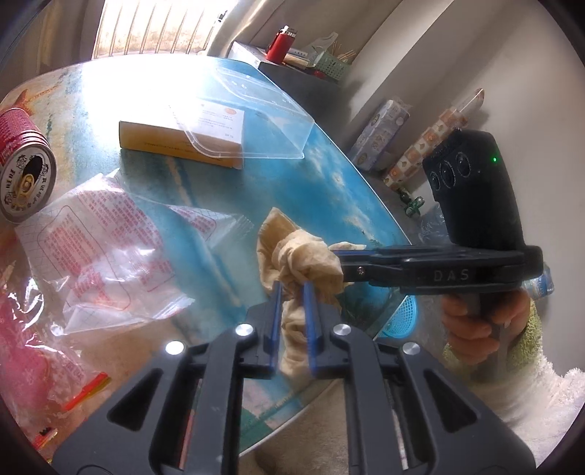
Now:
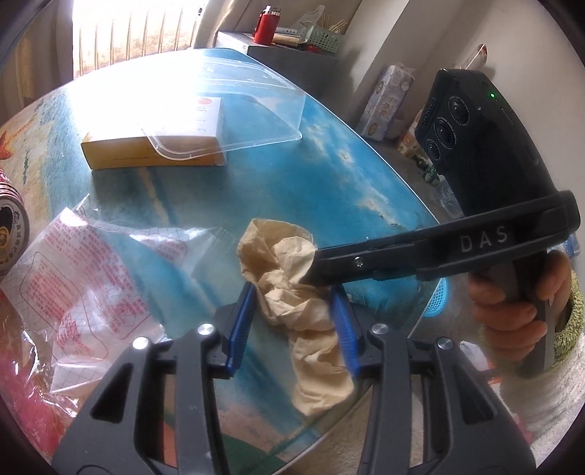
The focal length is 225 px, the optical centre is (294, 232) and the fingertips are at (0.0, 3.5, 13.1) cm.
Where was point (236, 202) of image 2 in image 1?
[248, 201]
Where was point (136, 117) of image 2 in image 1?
[169, 110]
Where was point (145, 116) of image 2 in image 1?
[180, 112]
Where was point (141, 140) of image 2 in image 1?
[178, 133]
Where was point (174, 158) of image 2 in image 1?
[207, 154]
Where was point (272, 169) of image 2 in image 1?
[279, 180]
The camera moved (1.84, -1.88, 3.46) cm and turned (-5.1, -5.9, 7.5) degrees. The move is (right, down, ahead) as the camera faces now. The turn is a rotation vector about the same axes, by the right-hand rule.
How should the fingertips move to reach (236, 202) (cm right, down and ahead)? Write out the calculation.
Same point in image 1: (248, 201)
Lens distortion: small
Corrected for the turn = (248, 201) rotated by (5.1, 5.9, -7.5) degrees = (266, 186)
Parallax in x = 266 - 236 = 30 px
Pixels from centre = 266 - 294 = -28 px
Depth = (focal length × move right - pixels from centre × move ahead) / parallax = (225 × 1.84 - (-28) × 3.46) / 30 = (414 - (-96.88)) / 30 = 510.88 / 30 = 17.0 cm
Right of the camera = (x - centre x) × depth / focal length = (236 - 294) × 17.0 / 225 = -4.4 cm
Down from the camera = (y - centre y) × depth / focal length = (202 - 232) × 17.0 / 225 = -2.3 cm
From the fingertips = (right, down, depth) - fingertips = (-4.4, -2.3, 17.0) - (0.0, 3.5, 13.1) = (-4.4, -5.8, 3.9) cm
Between the fingers? no
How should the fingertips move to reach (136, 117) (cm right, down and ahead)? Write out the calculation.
Same point in image 1: (169, 110)
Lens distortion: too large to triangulate
Estimated depth ≈ 13.2 cm
Right of the camera ≈ -12.9 cm
Down from the camera ≈ -9.5 cm
From the fingertips = (right, down, depth) - fingertips = (-12.9, -9.5, 13.2) - (0.0, 3.5, 13.1) = (-12.9, -13.0, 0.1) cm
Between the fingers? no
